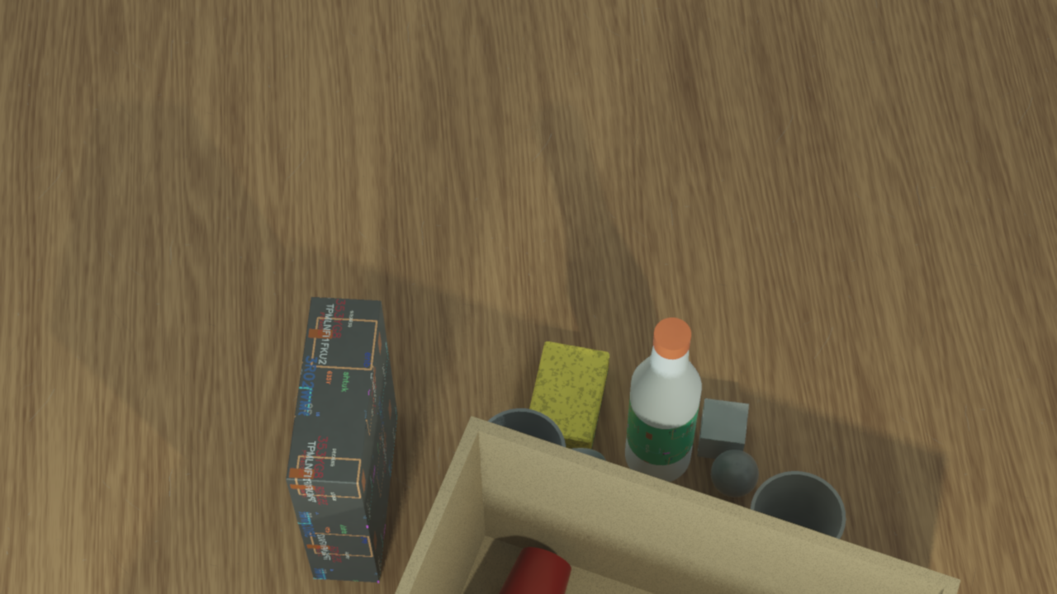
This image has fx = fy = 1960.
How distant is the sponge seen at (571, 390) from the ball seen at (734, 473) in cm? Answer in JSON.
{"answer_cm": 17}
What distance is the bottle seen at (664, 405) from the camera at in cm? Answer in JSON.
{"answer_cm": 164}
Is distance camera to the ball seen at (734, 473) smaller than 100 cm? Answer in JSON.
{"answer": false}
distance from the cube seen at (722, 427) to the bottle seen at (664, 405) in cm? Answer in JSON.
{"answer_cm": 13}
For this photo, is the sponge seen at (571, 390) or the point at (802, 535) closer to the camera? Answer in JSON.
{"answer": "point at (802, 535)"}
